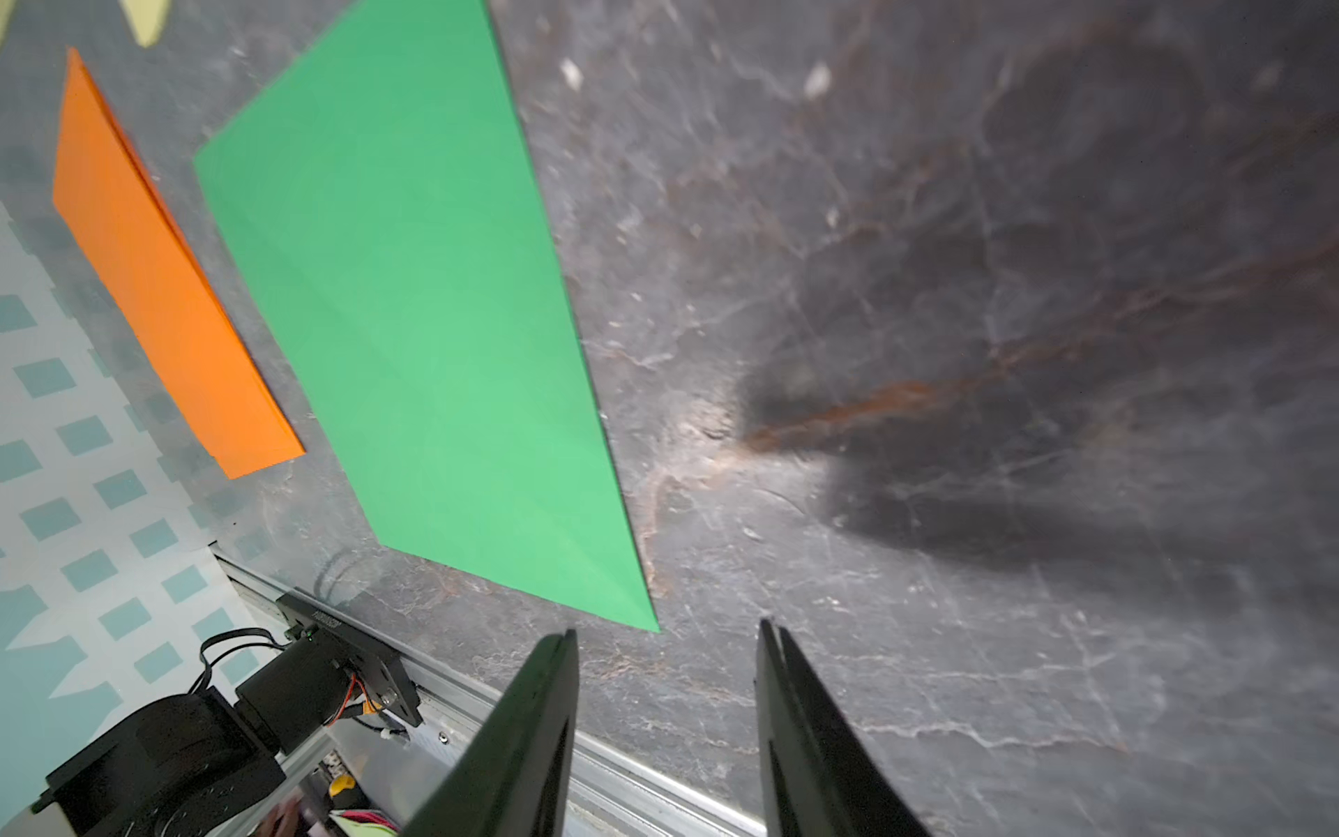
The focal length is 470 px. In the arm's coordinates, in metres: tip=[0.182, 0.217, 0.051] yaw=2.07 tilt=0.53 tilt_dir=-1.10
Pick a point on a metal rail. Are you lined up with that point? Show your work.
Metal rail: pixel (653, 774)
Spot straight below the gripper: (741, 539)
Offset right in the image ≈ -0.033 m
Offset up in the image ≈ -0.144 m
Image right, in the arm's axes = (cos(yaw), sin(yaw)) = (cos(2.07), sin(2.07)) = (-0.479, 0.878)
Image up, in the arm's axes = (-sin(yaw), cos(yaw)) = (-0.878, -0.479)
Move = offset right · image right + offset up · image up = -0.033 · (-0.479, 0.878) + (-0.144) · (-0.878, -0.479) = (0.142, 0.040) m
Goal = tip + move = (0.182, 0.217) + (0.142, 0.040) = (0.324, 0.257) m
Length of the move = √(0.142² + 0.040²) = 0.148 m
Lined up (within 0.02 m)? 0.148 ≥ 0.02, so no
